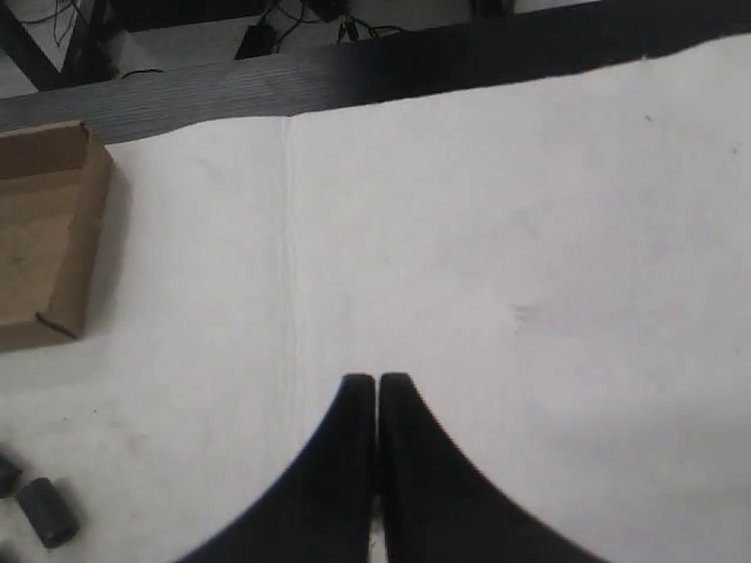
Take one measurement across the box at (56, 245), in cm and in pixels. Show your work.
True span: about 15.8 cm
Edges: (56, 123), (56, 344)
Apparent span = 344 - 123 = 221 px
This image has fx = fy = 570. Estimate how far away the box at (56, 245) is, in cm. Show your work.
Distance = focal length * true span / apparent span = 570 * 15.8 / 221 = 40.8 cm
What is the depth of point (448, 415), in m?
0.31
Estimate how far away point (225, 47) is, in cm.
156.4
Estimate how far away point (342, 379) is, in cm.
32.6
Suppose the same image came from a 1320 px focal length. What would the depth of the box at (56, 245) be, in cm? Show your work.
Distance = focal length * true span / apparent span = 1320 * 15.8 / 221 = 94.4 cm
